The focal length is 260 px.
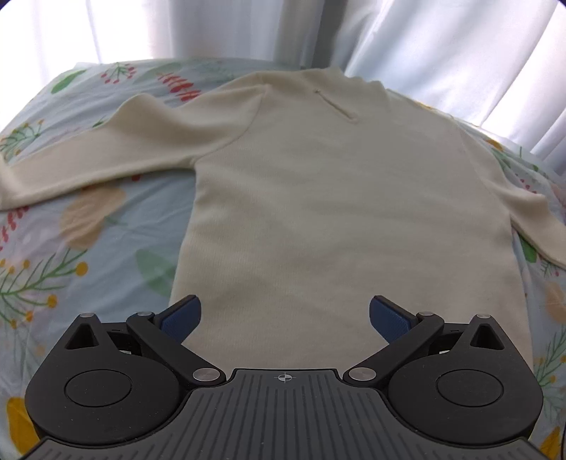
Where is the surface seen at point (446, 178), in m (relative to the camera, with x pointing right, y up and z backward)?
(0.212, 0.073, -0.294)

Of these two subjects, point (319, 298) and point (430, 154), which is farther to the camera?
point (430, 154)

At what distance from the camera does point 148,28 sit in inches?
13.26

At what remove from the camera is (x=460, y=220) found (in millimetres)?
262

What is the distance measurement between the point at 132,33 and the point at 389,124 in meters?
0.508

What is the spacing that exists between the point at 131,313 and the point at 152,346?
136 millimetres

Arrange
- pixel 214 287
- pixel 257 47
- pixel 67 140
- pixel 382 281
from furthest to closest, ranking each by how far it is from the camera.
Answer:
pixel 257 47 > pixel 67 140 > pixel 382 281 > pixel 214 287

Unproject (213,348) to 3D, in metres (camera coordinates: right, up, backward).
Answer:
(-0.049, -0.080, -0.171)

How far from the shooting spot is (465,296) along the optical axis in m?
0.213

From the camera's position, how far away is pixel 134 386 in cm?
5.0

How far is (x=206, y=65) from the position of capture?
0.355 meters

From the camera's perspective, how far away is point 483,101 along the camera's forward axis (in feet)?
1.304

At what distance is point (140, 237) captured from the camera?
8.26 inches

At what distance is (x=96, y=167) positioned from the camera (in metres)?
0.239

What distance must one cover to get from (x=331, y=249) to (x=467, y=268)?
0.513 feet

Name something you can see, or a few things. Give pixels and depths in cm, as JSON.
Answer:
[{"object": "floral bedsheet", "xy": [81, 248], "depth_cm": 19.4}]

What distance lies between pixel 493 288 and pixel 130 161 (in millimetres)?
422

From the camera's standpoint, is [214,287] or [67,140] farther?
[67,140]
